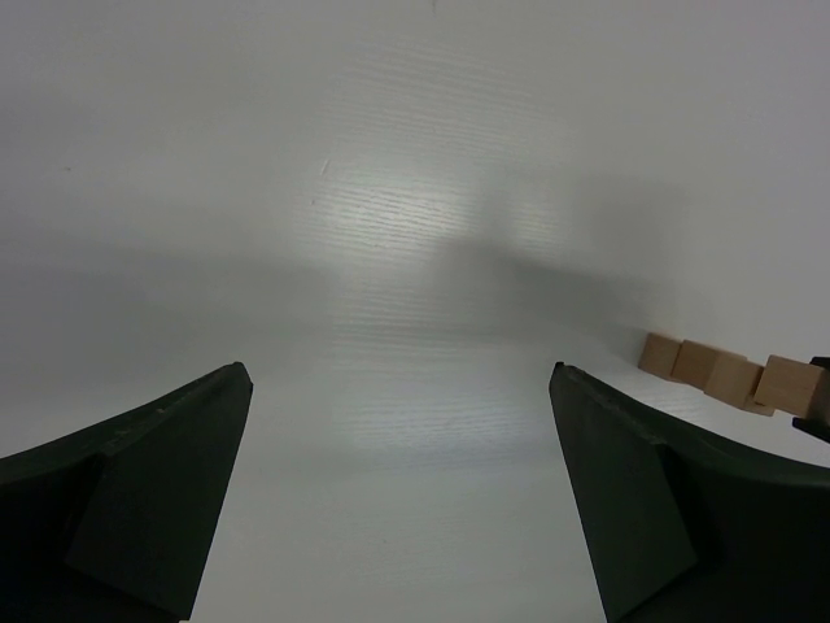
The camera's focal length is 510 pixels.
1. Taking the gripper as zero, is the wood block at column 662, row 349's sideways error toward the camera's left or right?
right
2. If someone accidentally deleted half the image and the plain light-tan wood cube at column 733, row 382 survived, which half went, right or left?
left
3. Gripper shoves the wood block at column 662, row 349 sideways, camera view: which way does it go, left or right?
right
